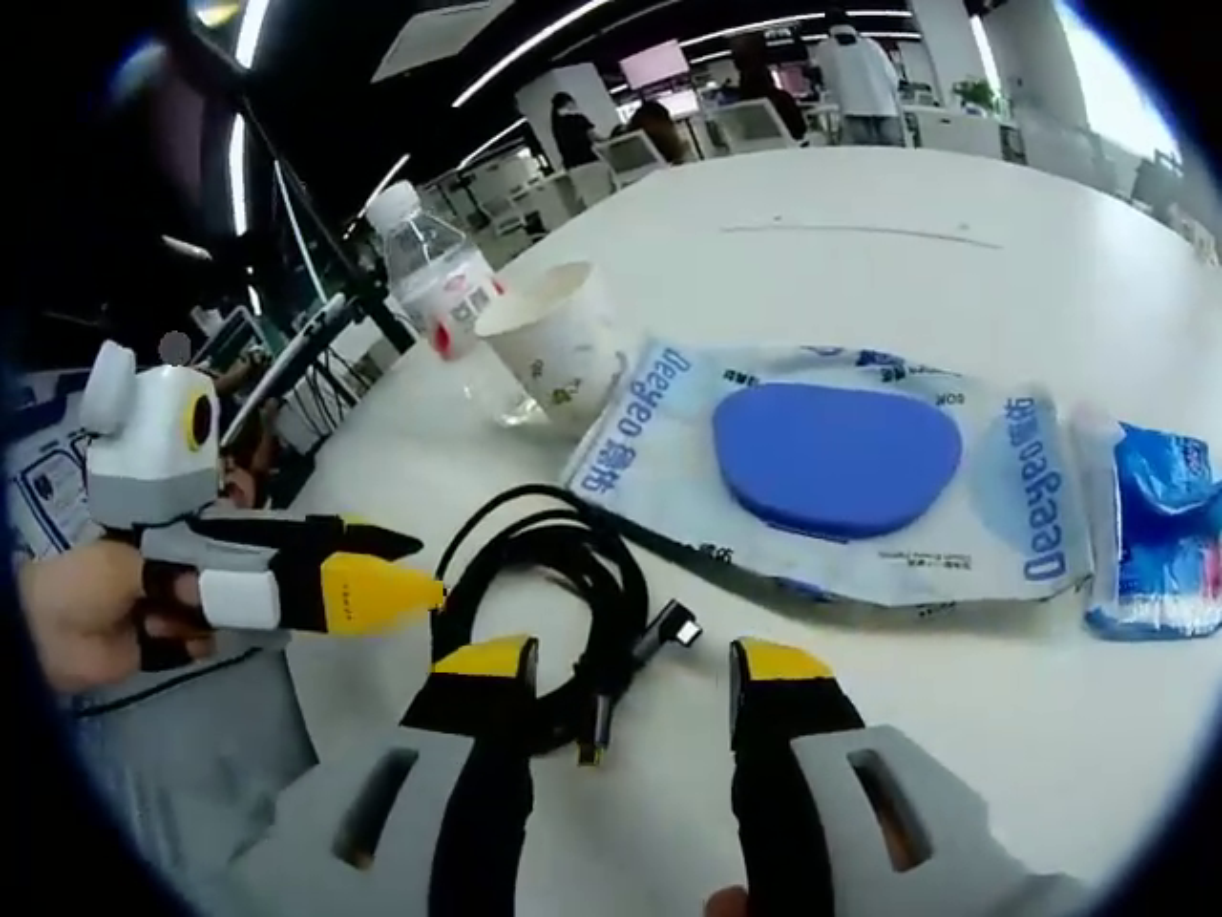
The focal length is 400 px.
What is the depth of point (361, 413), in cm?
47.6
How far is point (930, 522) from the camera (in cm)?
11.1
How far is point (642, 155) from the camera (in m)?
2.101
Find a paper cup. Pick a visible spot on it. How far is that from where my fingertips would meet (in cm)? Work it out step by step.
Where the fingertips would meet: at (663, 629), depth: about 12.8 cm
Paper cup: at (548, 329), depth: about 16.7 cm
Forward = object depth - fingertip depth = 16.7 - 12.8 = 3.9 cm
Right of the fingertips: about -4.7 cm
Down from the fingertips: about -11.5 cm
Total distance = sqrt(forward^2 + right^2 + down^2) = sqrt(3.9^2 + (-4.7)^2 + (-11.5)^2) = 13.0 cm
